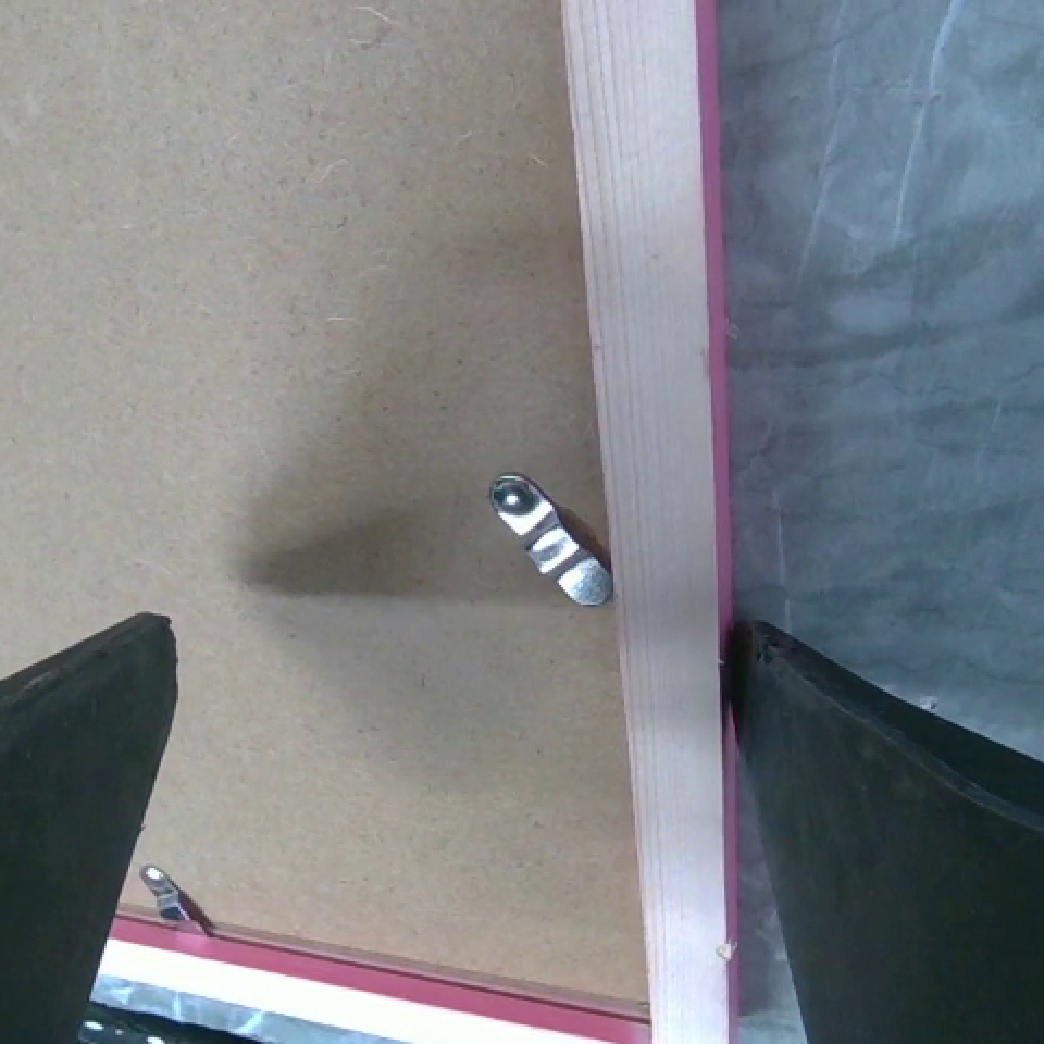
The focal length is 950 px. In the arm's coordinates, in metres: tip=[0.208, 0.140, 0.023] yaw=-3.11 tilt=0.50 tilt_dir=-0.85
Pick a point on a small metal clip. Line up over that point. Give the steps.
Small metal clip: pixel (560, 544)
Where the gripper would land: (475, 596)
Error right in the image ≈ 0.014 m
Error up in the image ≈ 0.012 m
Image right, in the arm's axes = (cos(yaw), sin(yaw)) = (cos(-3.11), sin(-3.11)) = (-1.000, -0.032)
Image up, in the arm's axes = (-sin(yaw), cos(yaw)) = (0.032, -1.000)
Move = error right × image right + error up × image up = 0.014 × (-1.000, -0.032) + 0.012 × (0.032, -1.000) = (-0.014, -0.012) m
New position = tip + move = (0.208, 0.140) + (-0.014, -0.012) = (0.194, 0.128) m
Distance to move = √((-0.014)² + (-0.012)²) = 0.018 m
Lined up already (within 0.02 m)? 0.018 < 0.02, so yes
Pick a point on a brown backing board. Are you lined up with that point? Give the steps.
Brown backing board: pixel (66, 331)
Where the gripper would land: (475, 596)
Error right in the image ≈ -0.075 m
Error up in the image ≈ 0.038 m
Image right, in the arm's axes = (cos(yaw), sin(yaw)) = (cos(-3.11), sin(-3.11)) = (-1.000, -0.032)
Image up, in the arm's axes = (-sin(yaw), cos(yaw)) = (0.032, -1.000)
Move = error right × image right + error up × image up = -0.075 × (-1.000, -0.032) + 0.038 × (0.032, -1.000) = (0.076, -0.036) m
New position = tip + move = (0.208, 0.140) + (0.076, -0.036) = (0.284, 0.104) m
Distance to move = √(0.076² + (-0.036)²) = 0.084 m
Lined up (within 0.02 m)? 0.084 ≥ 0.02, so no
